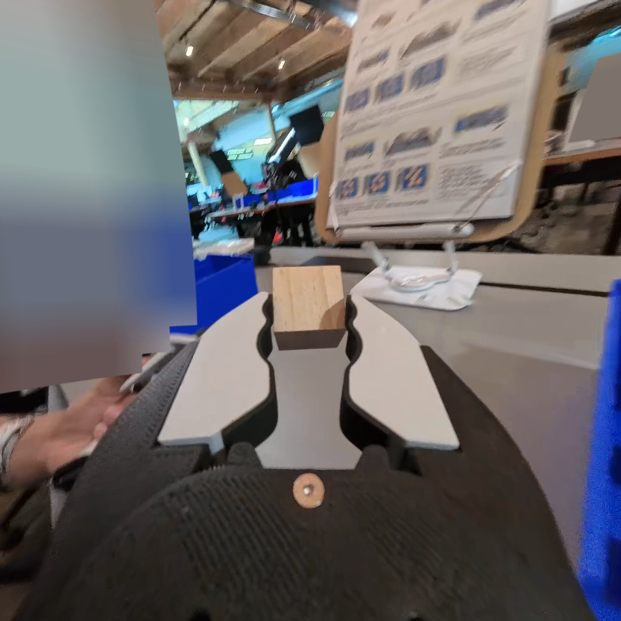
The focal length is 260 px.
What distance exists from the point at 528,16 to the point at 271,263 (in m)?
0.723

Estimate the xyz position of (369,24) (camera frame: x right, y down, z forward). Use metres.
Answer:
(0.102, -0.496, 0.451)

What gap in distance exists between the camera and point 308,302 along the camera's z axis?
140 millimetres

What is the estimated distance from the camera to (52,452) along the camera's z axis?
23.2 centimetres

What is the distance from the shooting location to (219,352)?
3.52 inches

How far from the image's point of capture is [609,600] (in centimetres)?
15.3

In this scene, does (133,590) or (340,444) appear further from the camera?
(340,444)

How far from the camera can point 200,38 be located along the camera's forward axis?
15.880 ft

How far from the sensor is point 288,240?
3080 mm

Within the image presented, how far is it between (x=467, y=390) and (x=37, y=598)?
99mm

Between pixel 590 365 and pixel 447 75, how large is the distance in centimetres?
41.9

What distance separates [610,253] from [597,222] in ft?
4.785

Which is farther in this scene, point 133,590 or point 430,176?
point 430,176

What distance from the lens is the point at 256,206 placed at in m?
2.783

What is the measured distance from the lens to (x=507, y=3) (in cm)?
33.0

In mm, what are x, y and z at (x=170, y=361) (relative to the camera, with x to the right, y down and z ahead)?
(-46, 17, 85)

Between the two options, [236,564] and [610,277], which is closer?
[236,564]

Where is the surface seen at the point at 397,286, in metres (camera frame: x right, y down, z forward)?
(0.180, -0.051, 0.539)

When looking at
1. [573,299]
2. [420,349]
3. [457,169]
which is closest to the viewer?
[420,349]

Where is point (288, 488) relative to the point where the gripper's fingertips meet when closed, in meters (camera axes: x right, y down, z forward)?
(-0.004, 0.042, -0.095)

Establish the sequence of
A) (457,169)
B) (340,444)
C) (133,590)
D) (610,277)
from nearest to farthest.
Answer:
(133,590) → (340,444) → (457,169) → (610,277)

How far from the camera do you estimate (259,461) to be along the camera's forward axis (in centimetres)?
5.8

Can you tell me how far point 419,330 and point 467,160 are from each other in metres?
0.246

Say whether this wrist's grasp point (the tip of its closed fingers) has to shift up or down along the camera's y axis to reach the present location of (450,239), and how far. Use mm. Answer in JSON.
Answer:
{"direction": "up", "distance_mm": 97}

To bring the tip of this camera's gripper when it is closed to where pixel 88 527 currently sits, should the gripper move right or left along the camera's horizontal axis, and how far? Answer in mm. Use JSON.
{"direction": "left", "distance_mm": 41}

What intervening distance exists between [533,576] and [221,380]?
7.7 cm

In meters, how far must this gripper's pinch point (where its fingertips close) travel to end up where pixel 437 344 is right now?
0.299
